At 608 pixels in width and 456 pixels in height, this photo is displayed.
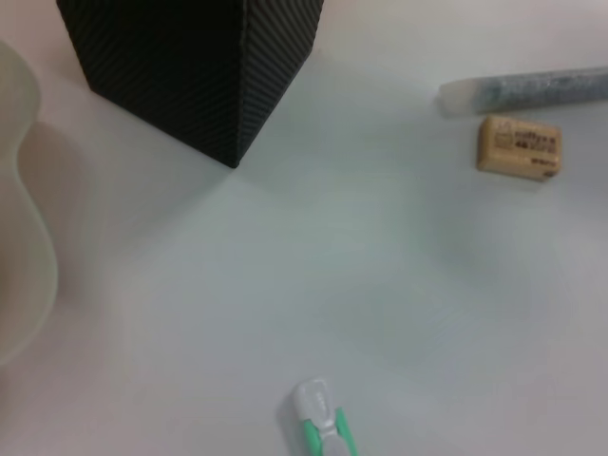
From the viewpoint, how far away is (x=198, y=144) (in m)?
0.244

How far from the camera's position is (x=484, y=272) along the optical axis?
0.246m

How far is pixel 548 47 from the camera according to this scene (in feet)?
0.943

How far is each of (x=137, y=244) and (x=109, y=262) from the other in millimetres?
13

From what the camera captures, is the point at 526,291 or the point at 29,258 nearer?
the point at 29,258

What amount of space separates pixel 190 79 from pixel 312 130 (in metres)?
0.070

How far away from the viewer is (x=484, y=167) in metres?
0.258

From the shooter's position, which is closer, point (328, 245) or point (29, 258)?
point (29, 258)

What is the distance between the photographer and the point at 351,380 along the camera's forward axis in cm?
22.5

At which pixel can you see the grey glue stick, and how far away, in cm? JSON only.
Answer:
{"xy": [532, 89], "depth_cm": 26.9}

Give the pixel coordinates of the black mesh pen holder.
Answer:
(196,67)

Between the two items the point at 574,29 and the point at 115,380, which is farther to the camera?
the point at 574,29

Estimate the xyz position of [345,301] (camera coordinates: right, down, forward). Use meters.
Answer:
(0.019, 0.029, 0.235)

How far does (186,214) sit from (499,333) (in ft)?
0.450

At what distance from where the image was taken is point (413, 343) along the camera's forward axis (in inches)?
9.14

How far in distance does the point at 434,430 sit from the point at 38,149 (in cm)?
19.4

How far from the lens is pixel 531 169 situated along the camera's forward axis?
0.256 m

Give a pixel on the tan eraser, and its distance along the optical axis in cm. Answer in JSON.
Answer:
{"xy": [518, 146], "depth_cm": 25.6}

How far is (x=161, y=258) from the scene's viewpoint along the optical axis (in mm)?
232

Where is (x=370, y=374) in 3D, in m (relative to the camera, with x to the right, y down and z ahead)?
(0.028, 0.056, 0.226)
